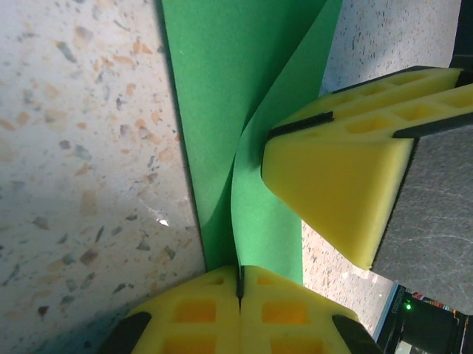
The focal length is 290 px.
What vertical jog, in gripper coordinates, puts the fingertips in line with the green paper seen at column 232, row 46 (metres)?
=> Move the gripper 0.069 metres up.
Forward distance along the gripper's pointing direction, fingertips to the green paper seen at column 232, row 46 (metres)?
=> Around 0.017 metres to go.
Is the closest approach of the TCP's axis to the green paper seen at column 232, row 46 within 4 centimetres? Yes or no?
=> no
